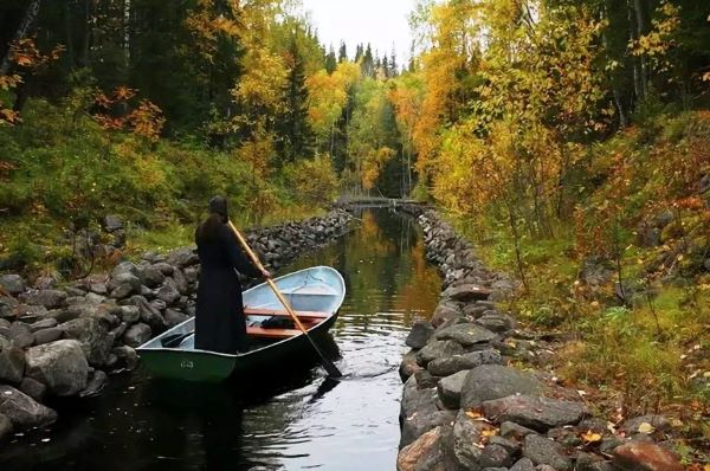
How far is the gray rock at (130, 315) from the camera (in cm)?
1028.9
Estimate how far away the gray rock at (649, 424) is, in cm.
455.5
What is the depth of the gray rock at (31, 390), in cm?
742.6
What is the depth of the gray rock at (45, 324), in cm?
847.7
